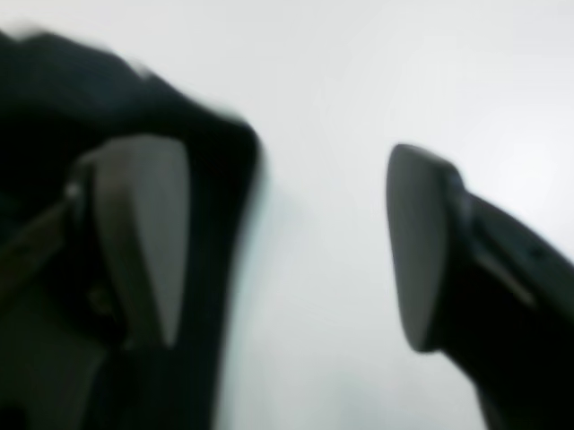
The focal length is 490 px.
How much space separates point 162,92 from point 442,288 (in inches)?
5.27

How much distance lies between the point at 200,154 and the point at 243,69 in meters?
0.039

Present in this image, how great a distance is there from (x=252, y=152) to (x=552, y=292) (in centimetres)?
12.9

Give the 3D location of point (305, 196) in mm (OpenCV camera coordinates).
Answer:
(7, -7, 181)

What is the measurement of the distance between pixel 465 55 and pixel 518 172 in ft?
0.172

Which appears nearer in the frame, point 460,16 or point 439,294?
point 439,294

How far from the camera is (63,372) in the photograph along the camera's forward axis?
0.078 metres

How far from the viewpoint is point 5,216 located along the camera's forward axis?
0.508 feet

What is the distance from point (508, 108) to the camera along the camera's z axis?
0.648ft

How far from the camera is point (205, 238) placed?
0.564 ft

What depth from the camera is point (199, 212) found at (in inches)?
6.83

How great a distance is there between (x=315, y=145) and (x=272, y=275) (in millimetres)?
52

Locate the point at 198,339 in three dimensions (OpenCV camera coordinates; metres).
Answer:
(-0.029, 0.041, 0.161)

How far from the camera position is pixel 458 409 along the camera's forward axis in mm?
169

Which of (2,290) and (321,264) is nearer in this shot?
(2,290)

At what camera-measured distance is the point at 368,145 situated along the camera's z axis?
0.188m

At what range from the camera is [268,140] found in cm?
18.4

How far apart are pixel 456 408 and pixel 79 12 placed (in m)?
0.201

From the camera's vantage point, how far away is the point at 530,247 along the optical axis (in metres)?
0.077

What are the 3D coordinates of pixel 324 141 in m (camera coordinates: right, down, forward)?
(0.014, -0.028, 0.186)

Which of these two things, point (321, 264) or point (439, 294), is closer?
point (439, 294)
